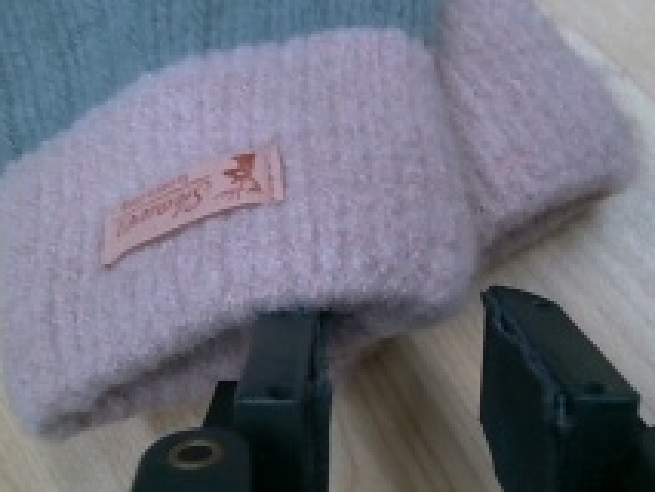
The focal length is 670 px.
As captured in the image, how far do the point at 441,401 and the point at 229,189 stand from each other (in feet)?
0.185

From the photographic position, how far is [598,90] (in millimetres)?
130

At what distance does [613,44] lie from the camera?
141 millimetres

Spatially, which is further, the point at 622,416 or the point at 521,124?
the point at 521,124

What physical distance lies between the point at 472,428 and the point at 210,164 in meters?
0.069

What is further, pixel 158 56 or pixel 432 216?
pixel 158 56

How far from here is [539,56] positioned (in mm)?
132

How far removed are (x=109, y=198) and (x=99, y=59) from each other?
3.2 centimetres

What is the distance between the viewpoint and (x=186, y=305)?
9.3 cm

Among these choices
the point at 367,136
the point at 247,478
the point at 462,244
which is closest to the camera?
the point at 247,478

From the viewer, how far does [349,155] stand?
0.114 meters

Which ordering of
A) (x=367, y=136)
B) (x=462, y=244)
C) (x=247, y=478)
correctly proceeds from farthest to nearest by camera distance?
(x=367, y=136) → (x=462, y=244) → (x=247, y=478)

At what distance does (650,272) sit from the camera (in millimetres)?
127

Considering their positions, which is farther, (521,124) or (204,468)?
(521,124)

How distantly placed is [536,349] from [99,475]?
0.093 m

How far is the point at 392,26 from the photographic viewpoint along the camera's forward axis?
0.127 meters

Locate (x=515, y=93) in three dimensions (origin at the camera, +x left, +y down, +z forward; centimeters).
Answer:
(-3.6, -2.9, 12.8)

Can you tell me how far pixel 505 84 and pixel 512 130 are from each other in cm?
1.0

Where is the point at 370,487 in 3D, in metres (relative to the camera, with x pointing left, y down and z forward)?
(-0.008, 0.046, 0.124)

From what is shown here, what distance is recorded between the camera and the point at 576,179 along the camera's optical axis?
4.82 inches

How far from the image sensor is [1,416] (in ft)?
0.448

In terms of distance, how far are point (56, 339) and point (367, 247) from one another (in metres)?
0.057

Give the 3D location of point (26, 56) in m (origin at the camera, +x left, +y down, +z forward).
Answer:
(0.063, -0.039, 0.143)
